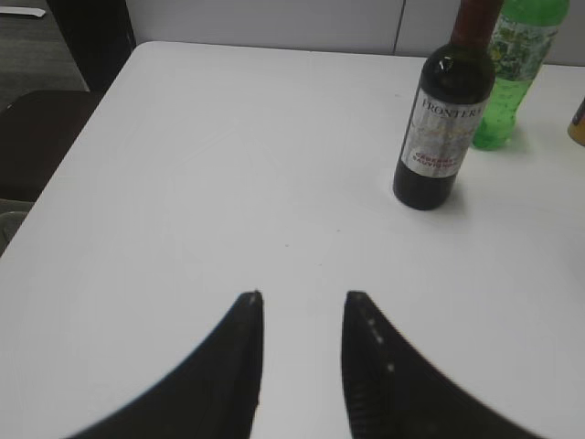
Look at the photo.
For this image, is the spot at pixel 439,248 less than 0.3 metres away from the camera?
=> no
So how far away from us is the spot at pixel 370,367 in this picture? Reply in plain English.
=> The range from the camera to the spot at pixel 370,367 is 8.5 centimetres.
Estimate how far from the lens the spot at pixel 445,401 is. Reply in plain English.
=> In this image, the depth of the spot at pixel 445,401 is roughly 7.0 centimetres.
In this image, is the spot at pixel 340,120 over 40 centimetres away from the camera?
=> yes
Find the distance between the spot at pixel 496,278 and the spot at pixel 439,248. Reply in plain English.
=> The spot at pixel 496,278 and the spot at pixel 439,248 sit about 5.5 centimetres from each other.
